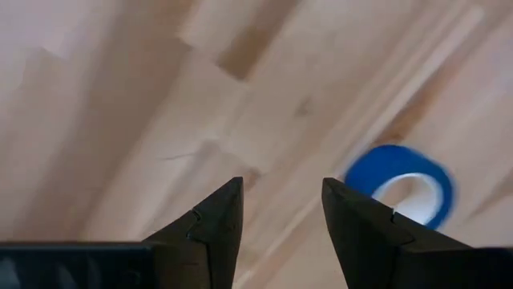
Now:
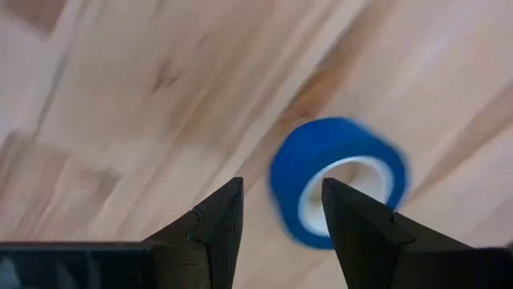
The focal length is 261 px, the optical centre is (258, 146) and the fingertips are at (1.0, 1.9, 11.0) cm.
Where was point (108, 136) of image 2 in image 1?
[263, 144]
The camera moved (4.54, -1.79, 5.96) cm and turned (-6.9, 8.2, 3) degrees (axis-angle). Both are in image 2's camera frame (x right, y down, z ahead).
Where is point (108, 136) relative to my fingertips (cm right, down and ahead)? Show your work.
Same point in image 1: (263, 144)
Lens distortion: small
With the camera's turn undone = (263, 144) rotated by (6.9, -8.2, -3) degrees = (224, 113)
Parallax in x = 224 - 108 = 116 px
Pixels from centre = 224 - 258 = -34 px
Depth = (focal length × move right - pixels from centre × move ahead) / parallax = (261 × 4.54 - (-34) × 5.96) / 116 = (1184.94 - (-202.64)) / 116 = 1387.58 / 116 = 12.0 cm
Right of the camera = (x - centre x) × depth / focal length = (108 - 258) × 12.0 / 261 = -6.9 cm
Down from the camera = (y - centre y) × depth / focal length = (136 - 146) × 12.0 / 261 = -0.5 cm
From the fingertips = (right, down, depth) - fingertips = (-6.9, -0.5, 12.0) - (1.0, 1.9, 11.0) = (-7.9, -2.4, 1.0) cm
If I closed now, would that point be between the fingertips? no
